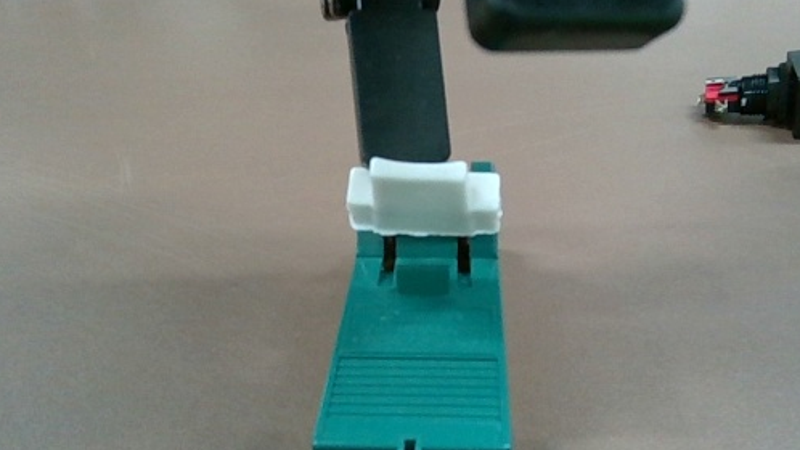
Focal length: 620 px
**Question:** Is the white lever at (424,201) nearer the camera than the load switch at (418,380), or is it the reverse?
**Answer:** the load switch

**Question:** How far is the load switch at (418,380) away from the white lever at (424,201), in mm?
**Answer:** 52 mm

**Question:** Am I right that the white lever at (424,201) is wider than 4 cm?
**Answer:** nope

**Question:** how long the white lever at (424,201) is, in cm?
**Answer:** 4 cm

